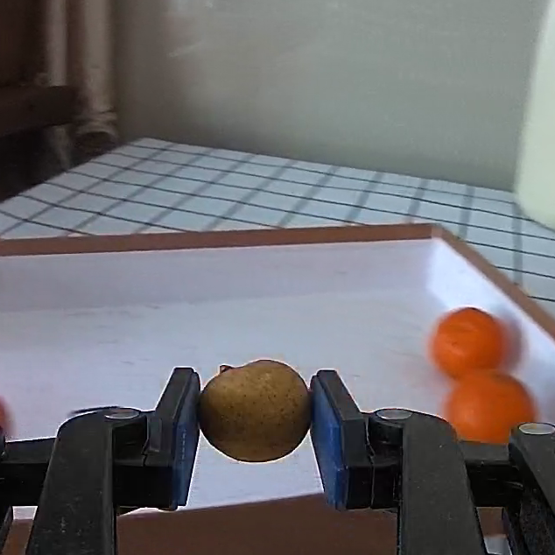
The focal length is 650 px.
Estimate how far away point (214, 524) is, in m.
0.185
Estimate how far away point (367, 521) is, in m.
0.201
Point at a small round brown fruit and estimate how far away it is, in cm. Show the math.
Position in the image: (254, 411)
Opposite edges: (254, 361), (254, 461)
Apparent size = 461 − 361 = 100 px
Actual size ≈ 2.2 cm
Distance = focal length × actual size ÷ apparent size = 650 × 2.2 ÷ 100 = 14.3 cm
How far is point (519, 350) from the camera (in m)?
0.320
